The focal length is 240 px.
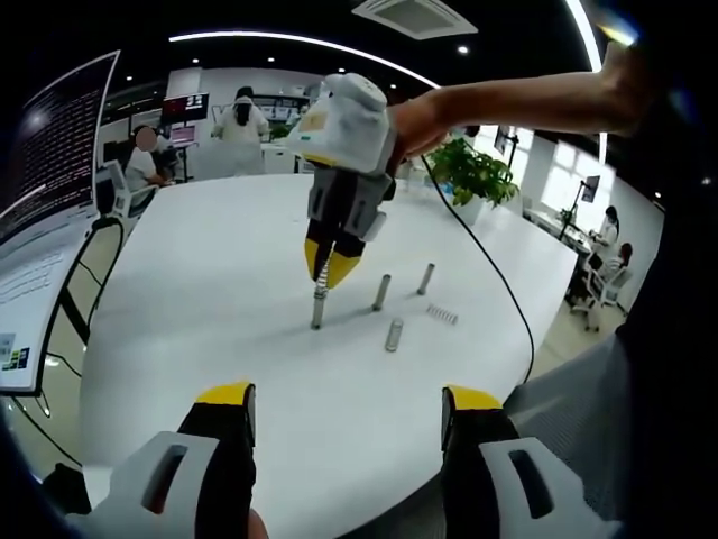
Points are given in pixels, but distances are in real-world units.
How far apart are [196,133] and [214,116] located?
2.754 m

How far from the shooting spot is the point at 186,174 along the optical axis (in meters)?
2.233

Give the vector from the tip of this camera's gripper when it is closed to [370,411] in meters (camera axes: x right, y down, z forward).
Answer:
(0.015, 0.076, 0.101)

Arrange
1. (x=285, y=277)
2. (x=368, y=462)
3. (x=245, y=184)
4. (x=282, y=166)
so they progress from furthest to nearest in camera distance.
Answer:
1. (x=282, y=166)
2. (x=245, y=184)
3. (x=285, y=277)
4. (x=368, y=462)

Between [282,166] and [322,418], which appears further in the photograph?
[282,166]

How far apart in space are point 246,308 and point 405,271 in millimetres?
300

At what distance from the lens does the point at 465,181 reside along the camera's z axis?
77.9 cm

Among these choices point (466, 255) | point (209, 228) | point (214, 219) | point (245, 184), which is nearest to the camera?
point (209, 228)

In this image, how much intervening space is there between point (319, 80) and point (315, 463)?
6.396m

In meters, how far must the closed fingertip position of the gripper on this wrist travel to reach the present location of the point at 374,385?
0.141

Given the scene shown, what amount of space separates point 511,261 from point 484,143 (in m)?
5.843

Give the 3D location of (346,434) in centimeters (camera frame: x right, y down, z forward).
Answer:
(-0.7, 14.6, 19.2)

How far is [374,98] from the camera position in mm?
122

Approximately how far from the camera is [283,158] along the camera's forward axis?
265.3 centimetres

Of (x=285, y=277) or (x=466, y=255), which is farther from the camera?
(x=466, y=255)

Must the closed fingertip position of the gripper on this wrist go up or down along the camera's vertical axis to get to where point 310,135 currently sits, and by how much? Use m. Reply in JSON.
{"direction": "up", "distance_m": 0.162}

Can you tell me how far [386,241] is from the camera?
1.843 feet

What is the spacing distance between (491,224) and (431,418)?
3.544 ft

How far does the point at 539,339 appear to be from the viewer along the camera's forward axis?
0.344 meters

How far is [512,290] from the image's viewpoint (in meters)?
0.483

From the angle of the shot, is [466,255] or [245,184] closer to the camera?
[466,255]

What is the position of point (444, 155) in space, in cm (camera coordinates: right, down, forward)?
(36.5, -49.4, 80.0)

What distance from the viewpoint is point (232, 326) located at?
27.4cm

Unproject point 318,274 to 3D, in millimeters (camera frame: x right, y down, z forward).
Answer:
(-39, -6, 262)

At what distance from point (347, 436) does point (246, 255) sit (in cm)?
35.5

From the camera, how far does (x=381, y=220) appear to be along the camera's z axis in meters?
0.213

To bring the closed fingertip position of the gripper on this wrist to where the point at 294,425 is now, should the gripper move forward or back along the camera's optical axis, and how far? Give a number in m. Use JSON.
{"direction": "forward", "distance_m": 0.075}
